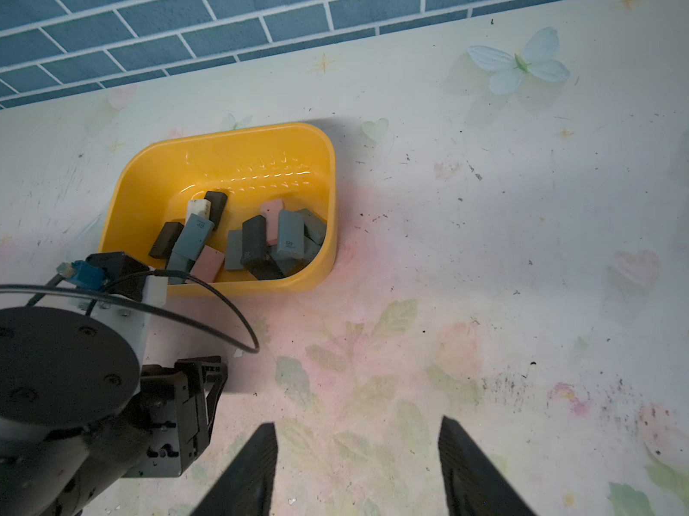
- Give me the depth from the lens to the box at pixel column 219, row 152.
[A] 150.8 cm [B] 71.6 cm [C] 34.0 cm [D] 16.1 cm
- [C] 34.0 cm
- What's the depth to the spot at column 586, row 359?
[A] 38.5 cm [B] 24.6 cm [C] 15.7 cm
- [B] 24.6 cm
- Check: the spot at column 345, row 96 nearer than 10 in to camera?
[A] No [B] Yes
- [A] No
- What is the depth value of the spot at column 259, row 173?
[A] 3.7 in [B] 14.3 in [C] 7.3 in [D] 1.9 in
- [B] 14.3 in
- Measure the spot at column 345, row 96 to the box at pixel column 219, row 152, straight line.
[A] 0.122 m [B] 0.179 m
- [B] 0.179 m
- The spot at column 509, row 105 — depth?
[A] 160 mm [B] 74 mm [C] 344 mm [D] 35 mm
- [C] 344 mm
